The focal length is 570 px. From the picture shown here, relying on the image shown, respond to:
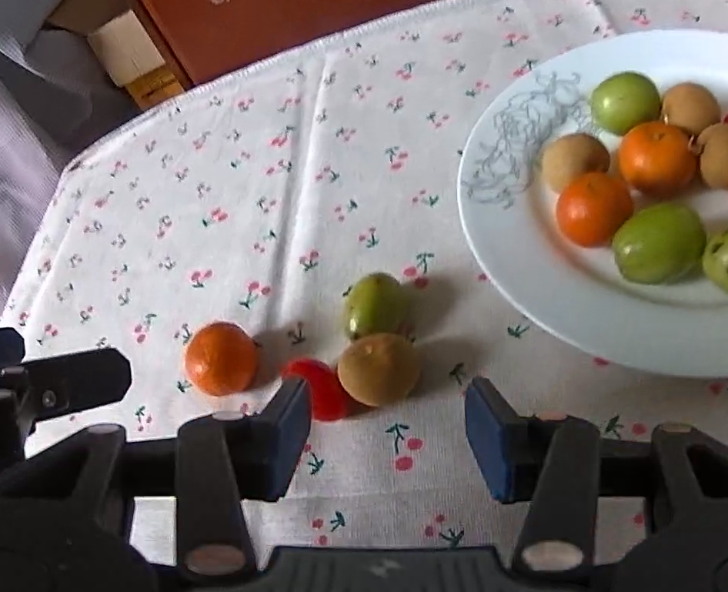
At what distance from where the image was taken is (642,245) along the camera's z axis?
0.592ft

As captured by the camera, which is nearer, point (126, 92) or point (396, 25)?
point (396, 25)

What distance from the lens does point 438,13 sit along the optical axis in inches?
14.16

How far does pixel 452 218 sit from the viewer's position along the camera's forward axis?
0.254 metres

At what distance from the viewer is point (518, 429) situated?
99 mm

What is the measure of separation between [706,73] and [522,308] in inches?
6.69

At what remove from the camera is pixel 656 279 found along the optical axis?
18.2 centimetres

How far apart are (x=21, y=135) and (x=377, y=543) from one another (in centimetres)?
55.1

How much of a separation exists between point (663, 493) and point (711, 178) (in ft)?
0.558

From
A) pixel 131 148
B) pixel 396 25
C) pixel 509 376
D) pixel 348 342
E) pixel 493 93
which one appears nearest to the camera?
pixel 509 376

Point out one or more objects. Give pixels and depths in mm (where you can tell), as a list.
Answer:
- brown fruit [378,368]: 199 mm
- tomato [318,387]
- green fruit [374,306]: 219 mm

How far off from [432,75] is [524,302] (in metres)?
0.185

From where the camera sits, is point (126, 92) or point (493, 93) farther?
point (126, 92)

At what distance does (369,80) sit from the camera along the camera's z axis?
34.3 cm

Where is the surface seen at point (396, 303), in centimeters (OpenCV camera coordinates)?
(1.3, 0.3, 22.1)

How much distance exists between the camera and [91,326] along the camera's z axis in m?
0.309

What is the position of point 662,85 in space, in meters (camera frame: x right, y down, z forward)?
(0.150, -0.104, 0.245)

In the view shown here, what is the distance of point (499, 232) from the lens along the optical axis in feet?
0.731
